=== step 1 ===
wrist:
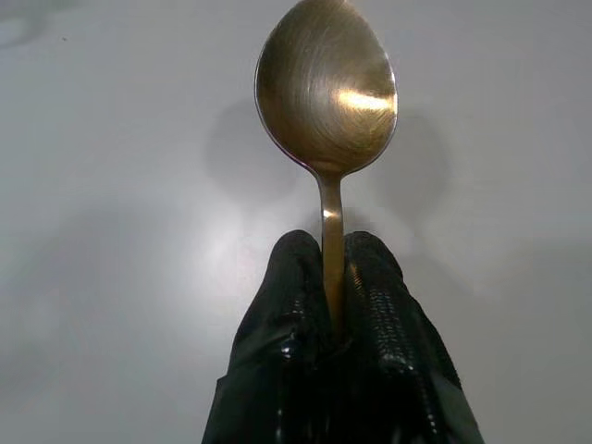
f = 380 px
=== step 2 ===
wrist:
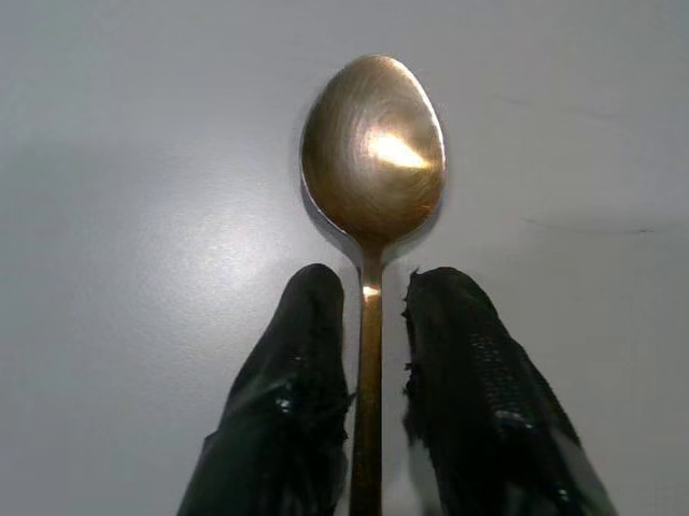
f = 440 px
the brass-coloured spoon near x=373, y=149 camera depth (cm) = 11.2
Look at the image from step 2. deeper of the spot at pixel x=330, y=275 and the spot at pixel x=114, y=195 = spot at pixel x=114, y=195
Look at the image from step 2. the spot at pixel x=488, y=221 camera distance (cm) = 11.9
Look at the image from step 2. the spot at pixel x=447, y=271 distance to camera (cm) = 9.2
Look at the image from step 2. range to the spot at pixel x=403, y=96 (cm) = 11.5
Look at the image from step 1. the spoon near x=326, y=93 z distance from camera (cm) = 12.7
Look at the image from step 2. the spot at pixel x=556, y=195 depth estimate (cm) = 12.4
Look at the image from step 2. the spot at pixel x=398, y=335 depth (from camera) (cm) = 10.5
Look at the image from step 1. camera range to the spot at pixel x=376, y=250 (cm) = 8.6
